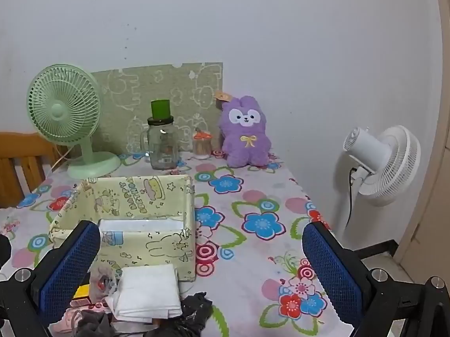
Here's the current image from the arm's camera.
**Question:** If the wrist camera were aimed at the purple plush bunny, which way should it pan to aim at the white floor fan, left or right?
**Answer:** right

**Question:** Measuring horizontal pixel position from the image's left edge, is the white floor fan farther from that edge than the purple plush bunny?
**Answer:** yes

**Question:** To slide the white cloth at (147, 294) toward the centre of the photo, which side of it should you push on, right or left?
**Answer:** left

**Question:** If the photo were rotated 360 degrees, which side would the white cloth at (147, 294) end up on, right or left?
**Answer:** left

